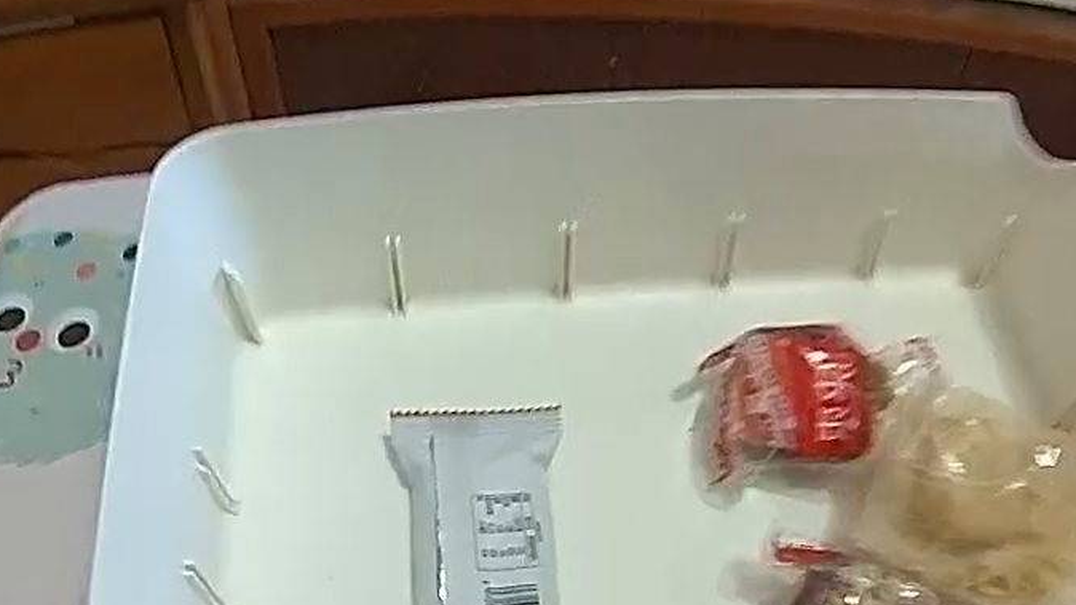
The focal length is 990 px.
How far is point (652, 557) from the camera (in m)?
0.29
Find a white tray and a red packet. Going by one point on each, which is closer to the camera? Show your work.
White tray: at (152, 482), depth ~ 24.5 cm
Red packet: at (807, 395), depth ~ 28.7 cm
Comparison: 24.5 < 28.7
Closer: white tray
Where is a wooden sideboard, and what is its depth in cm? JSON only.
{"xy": [599, 3], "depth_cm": 98.5}
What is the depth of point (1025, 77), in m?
0.99
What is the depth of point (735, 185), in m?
0.31
